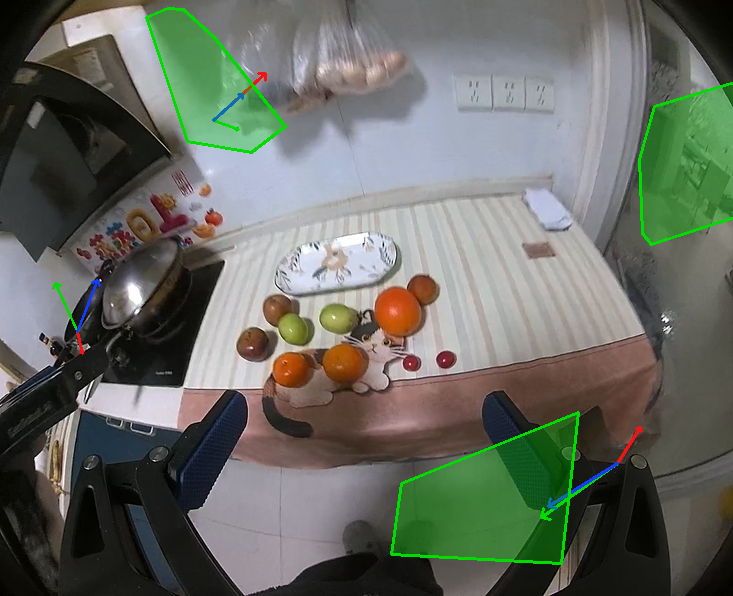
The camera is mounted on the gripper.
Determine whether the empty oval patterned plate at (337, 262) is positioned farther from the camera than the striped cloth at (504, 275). yes
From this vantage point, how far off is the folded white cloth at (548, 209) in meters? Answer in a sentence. From the viewpoint of this photo, the folded white cloth at (548, 209) is 0.573 meters away.
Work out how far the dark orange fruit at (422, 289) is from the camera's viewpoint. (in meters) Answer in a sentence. The camera is separated from the dark orange fruit at (422, 289) by 0.493 meters.
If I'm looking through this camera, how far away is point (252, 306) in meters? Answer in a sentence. Looking through the camera, point (252, 306) is about 0.626 meters away.
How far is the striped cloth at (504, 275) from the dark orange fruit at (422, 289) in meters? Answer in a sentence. A string stretched from the striped cloth at (504, 275) to the dark orange fruit at (422, 289) would measure 0.186 meters.
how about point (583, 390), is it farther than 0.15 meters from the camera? yes
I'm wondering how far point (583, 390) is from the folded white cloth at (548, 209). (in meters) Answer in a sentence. The segment joining the folded white cloth at (548, 209) and point (583, 390) has a length of 0.460 meters.
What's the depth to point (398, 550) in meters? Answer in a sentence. Judging by eye, point (398, 550) is 0.804 meters from the camera.
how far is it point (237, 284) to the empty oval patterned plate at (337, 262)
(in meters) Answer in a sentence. The direct distance between point (237, 284) and the empty oval patterned plate at (337, 262) works out to 0.277 meters.
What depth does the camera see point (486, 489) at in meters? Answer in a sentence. Along the camera's viewing axis, point (486, 489) is 0.883 meters out.
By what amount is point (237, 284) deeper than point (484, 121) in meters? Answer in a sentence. Behind point (484, 121), at a greater camera distance, sits point (237, 284), by 0.166 meters.
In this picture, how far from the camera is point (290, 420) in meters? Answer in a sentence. Judging by eye, point (290, 420) is 0.443 meters from the camera.
